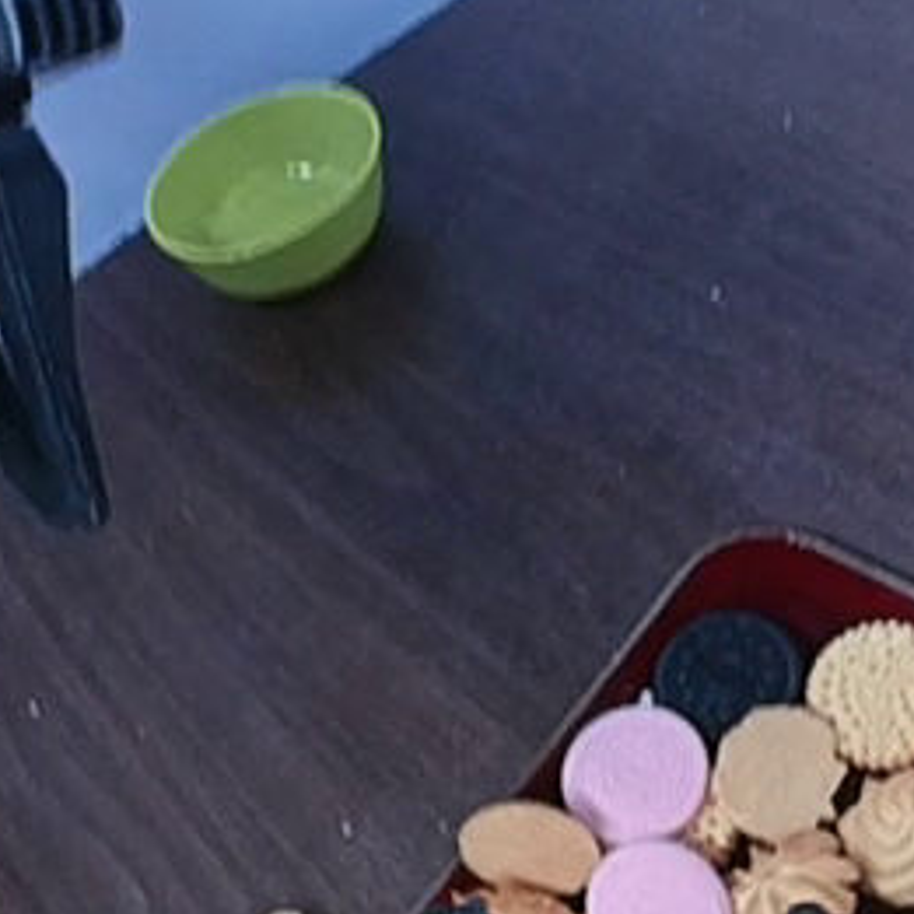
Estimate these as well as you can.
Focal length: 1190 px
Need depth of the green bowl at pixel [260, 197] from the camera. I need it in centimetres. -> Roughly 55.0 centimetres.
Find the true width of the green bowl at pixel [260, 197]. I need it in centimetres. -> Close to 10.8 centimetres.
